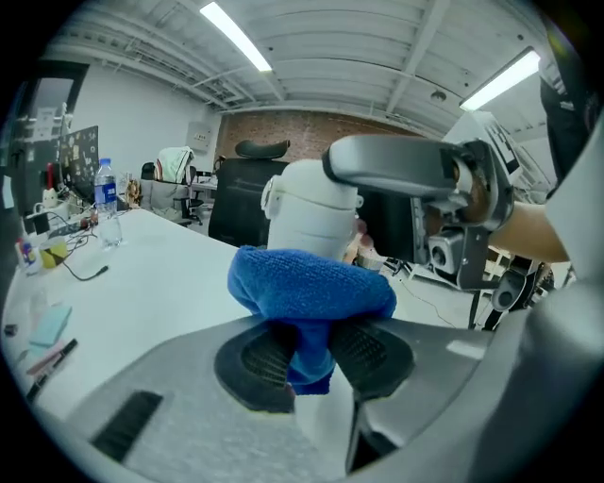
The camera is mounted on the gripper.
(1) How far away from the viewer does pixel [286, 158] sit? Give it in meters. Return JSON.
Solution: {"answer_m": 2.57}
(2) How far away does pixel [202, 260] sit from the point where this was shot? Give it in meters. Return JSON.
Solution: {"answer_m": 0.29}
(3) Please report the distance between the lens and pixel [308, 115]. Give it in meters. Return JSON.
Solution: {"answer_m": 2.26}
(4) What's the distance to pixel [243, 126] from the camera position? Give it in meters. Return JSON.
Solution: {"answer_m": 2.53}
